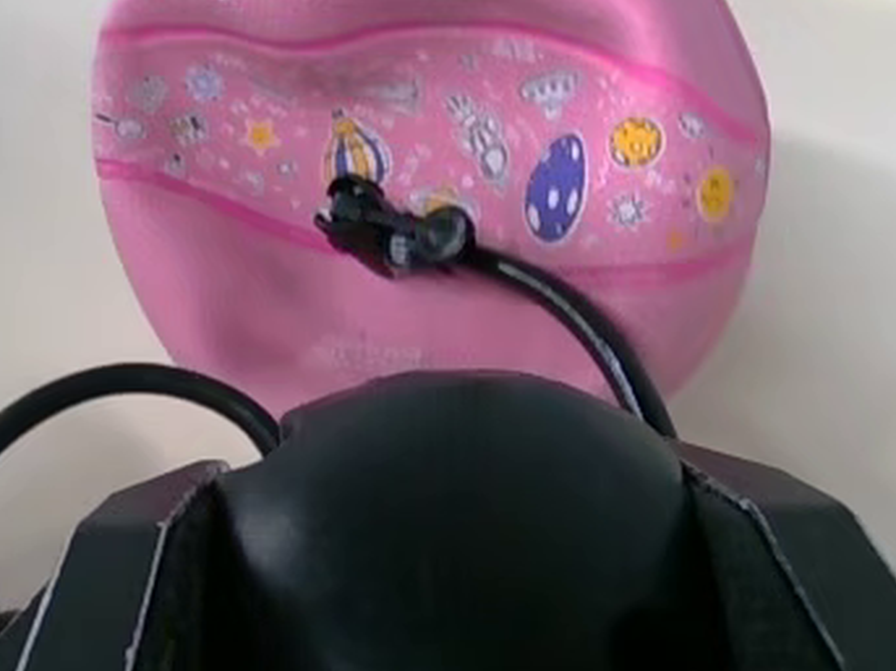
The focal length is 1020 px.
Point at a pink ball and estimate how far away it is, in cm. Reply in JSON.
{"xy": [463, 24], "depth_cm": 23.4}
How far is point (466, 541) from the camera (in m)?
0.079
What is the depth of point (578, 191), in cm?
23.1
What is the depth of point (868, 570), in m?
0.069
